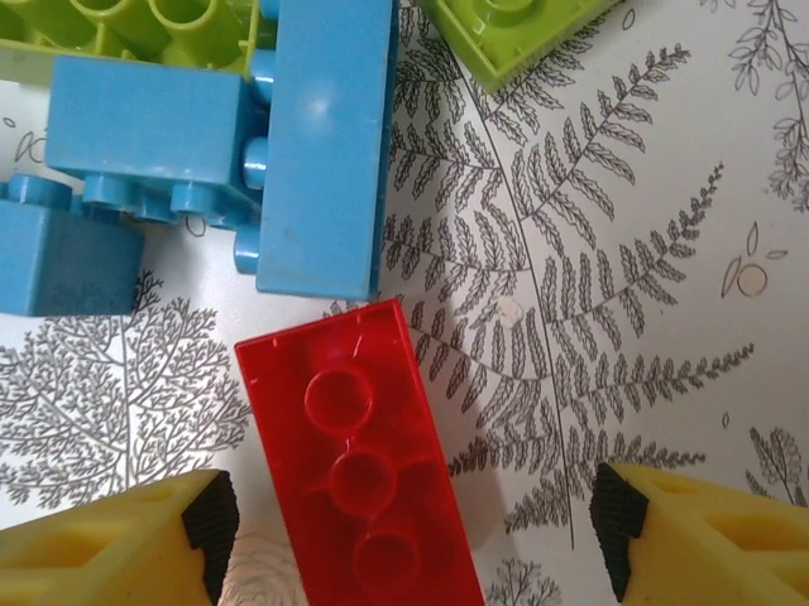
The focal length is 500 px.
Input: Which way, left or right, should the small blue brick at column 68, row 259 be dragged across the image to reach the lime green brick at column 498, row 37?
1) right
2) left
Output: 1
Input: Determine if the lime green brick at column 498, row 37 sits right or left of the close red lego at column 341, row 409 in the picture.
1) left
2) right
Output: 2
